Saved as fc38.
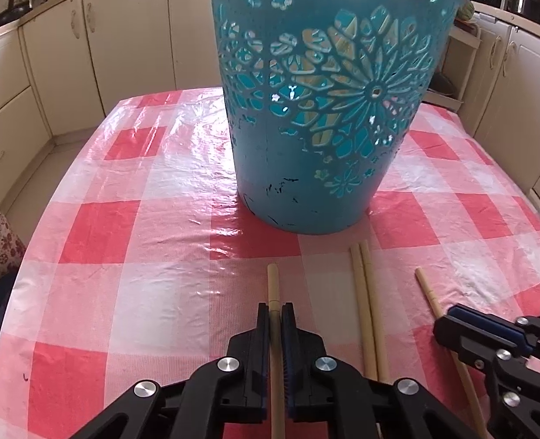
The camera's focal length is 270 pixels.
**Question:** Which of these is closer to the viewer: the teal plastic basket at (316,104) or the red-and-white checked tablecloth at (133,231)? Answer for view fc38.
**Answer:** Of the teal plastic basket at (316,104) and the red-and-white checked tablecloth at (133,231), the lower depth value goes to the teal plastic basket.

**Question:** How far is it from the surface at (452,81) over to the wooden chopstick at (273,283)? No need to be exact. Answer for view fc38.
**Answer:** The estimated distance from the wooden chopstick at (273,283) to the surface at (452,81) is 1154 millimeters.

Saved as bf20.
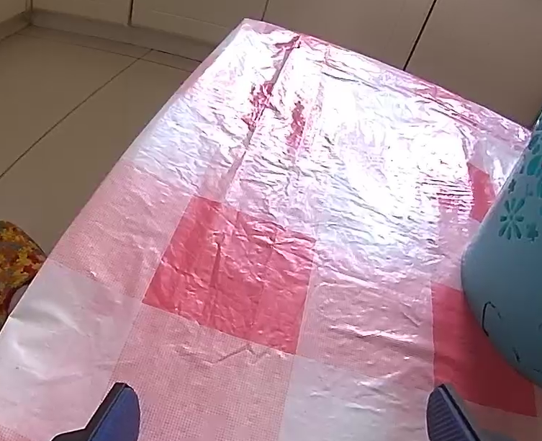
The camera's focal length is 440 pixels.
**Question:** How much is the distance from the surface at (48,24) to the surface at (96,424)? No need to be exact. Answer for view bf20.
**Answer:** The surface at (48,24) and the surface at (96,424) sit about 1429 millimeters from each other.

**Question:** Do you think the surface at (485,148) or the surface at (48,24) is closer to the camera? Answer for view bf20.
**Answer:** Between the surface at (485,148) and the surface at (48,24), the lens is nearest to the surface at (485,148).

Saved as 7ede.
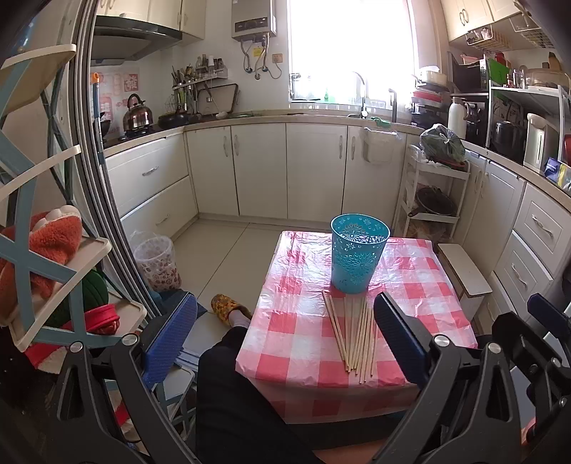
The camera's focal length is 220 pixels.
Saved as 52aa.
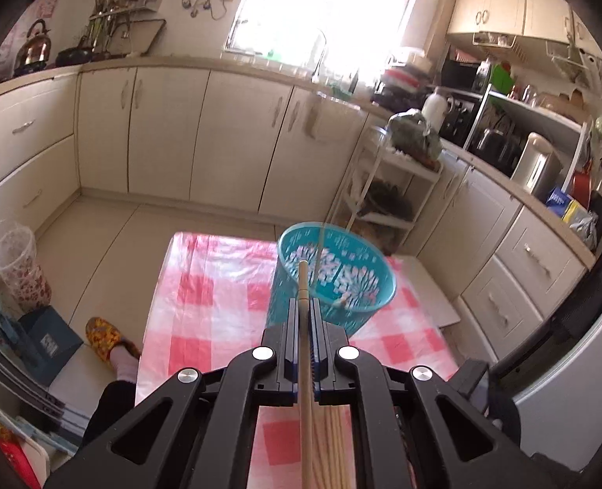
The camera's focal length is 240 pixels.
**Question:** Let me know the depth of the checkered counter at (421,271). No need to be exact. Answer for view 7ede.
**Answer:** The scene depth at the checkered counter at (421,271) is 544 millimeters.

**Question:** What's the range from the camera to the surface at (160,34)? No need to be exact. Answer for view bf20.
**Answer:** The surface at (160,34) has a depth from the camera of 1136 millimeters.

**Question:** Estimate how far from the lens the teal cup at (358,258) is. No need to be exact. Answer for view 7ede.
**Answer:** As far as I can tell, the teal cup at (358,258) is 437 millimeters from the camera.

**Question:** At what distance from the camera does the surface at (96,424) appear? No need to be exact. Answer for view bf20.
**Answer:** From where the picture was taken, the surface at (96,424) is about 87 millimeters away.

